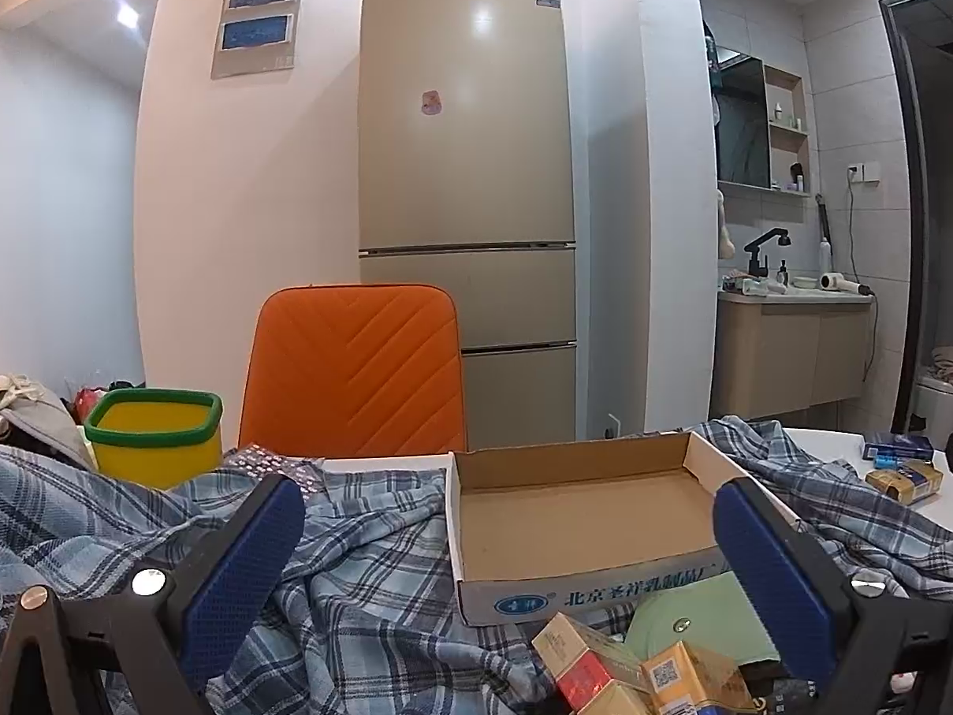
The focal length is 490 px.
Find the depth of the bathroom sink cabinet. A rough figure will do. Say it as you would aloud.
One hundred forty-one centimetres.

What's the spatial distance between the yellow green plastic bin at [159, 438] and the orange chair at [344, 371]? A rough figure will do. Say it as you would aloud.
Thirty-eight centimetres.

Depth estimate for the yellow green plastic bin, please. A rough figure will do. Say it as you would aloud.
Thirty-two centimetres.

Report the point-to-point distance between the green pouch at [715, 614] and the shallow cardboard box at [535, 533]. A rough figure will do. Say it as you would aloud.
Eighteen centimetres.

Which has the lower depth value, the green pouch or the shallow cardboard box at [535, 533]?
The green pouch.

